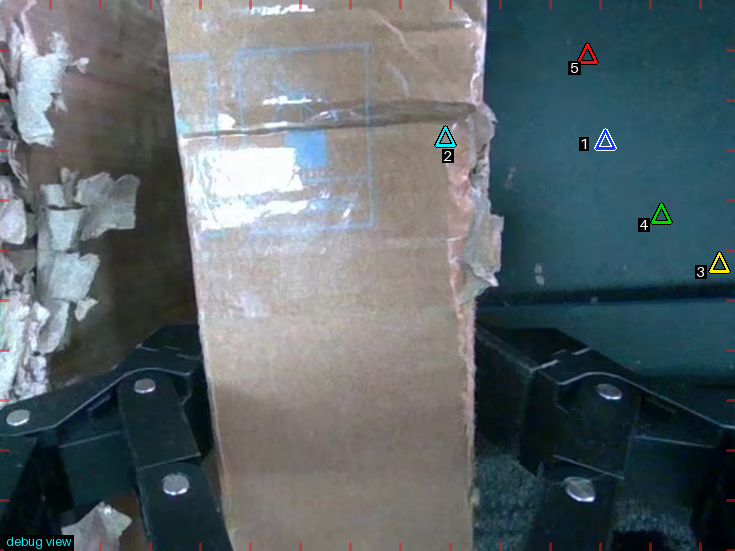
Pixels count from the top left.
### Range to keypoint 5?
14.4 inches

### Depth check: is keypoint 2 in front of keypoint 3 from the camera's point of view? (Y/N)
Y

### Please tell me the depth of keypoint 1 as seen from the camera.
14.7 inches

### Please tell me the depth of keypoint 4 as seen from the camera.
14.8 inches

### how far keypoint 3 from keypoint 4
1.6 inches

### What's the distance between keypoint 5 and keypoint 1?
1.9 inches

